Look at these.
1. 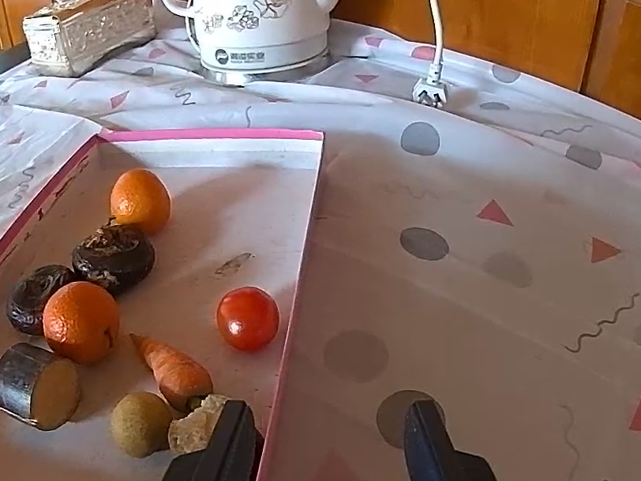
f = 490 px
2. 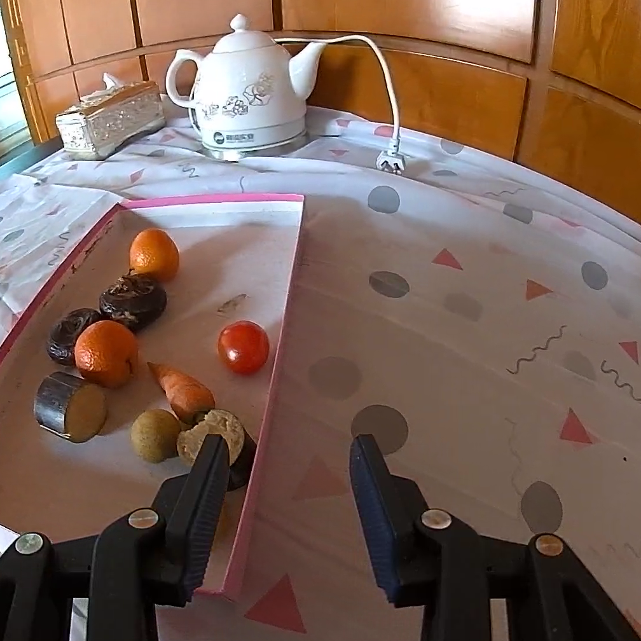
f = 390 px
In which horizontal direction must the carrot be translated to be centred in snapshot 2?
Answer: right
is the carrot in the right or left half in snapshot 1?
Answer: left
